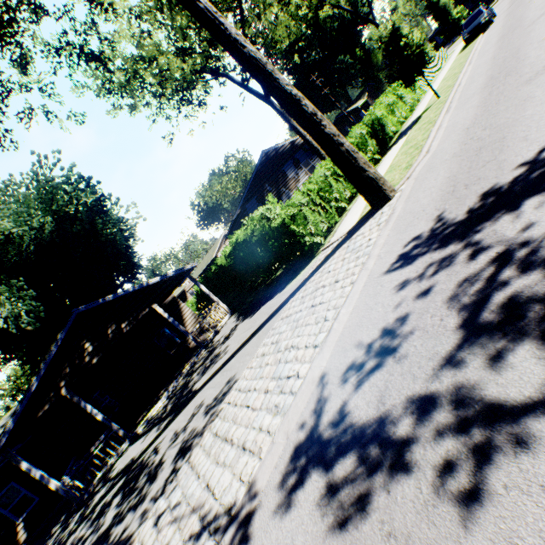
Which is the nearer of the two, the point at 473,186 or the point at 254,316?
the point at 473,186

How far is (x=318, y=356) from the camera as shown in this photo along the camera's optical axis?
16.7ft

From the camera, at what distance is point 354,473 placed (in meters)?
2.84

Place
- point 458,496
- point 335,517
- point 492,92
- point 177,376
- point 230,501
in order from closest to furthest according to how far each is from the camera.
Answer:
point 458,496 → point 335,517 → point 230,501 → point 492,92 → point 177,376

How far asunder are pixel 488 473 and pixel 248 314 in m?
11.1

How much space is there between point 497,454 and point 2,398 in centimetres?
6339

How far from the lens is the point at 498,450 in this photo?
6.82 feet

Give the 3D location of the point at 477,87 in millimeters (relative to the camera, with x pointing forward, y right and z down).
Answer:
(10719, 8056, -7285)

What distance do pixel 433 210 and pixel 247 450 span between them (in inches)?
233

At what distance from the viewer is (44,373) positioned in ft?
37.4

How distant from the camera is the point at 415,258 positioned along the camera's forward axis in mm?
4992

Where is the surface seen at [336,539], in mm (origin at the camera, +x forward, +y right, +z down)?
(2508, 592, 2457)

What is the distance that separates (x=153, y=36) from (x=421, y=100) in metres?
19.0

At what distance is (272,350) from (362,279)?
2916mm

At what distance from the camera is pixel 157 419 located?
37.6 ft

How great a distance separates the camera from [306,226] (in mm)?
10789

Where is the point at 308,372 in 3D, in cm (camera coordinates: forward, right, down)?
(493, 65, 181)

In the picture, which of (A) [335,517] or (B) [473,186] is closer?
(A) [335,517]

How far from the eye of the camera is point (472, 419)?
2.37 metres

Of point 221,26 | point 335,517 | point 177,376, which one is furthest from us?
point 177,376

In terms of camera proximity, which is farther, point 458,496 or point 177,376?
point 177,376

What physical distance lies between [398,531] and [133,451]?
11806 millimetres

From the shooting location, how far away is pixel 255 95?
73.3 ft
